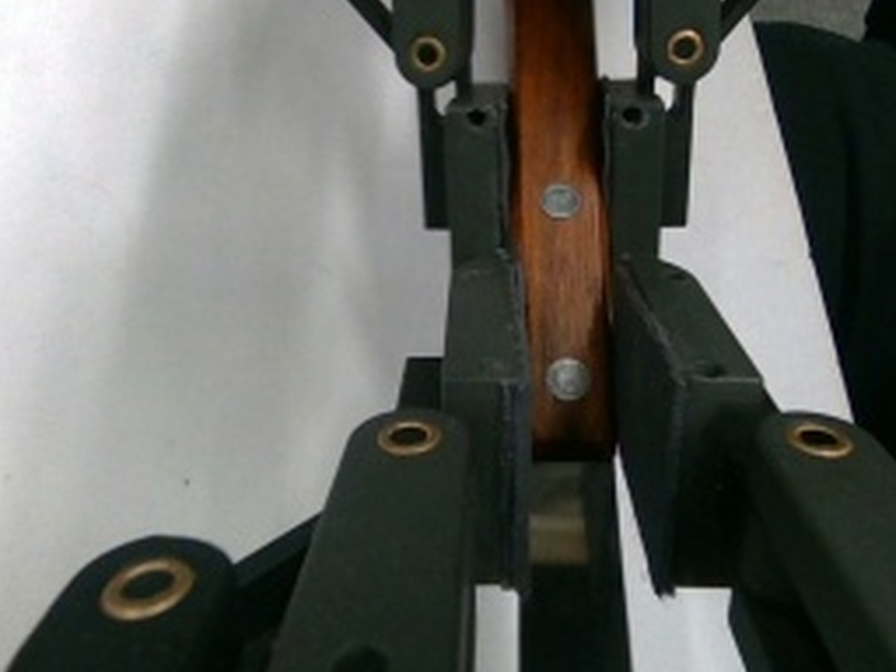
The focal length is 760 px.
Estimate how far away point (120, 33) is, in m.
0.187
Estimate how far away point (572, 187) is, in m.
0.100
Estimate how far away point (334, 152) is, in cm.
17.6
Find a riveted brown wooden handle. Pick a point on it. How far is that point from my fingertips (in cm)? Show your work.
Where the fingertips would meet: at (565, 319), depth ≈ 11.4 cm
Riveted brown wooden handle: at (558, 260), depth ≈ 9.7 cm
Ahead = object depth - fingertip depth = 9.7 - 11.4 = -1.7 cm
Right of the fingertips ≈ -0.2 cm
Down from the fingertips ≈ -0.9 cm
Total distance = √(ahead² + right² + down²) = √((-1.7)² + (-0.2)² + (-0.9)²) = 1.9 cm
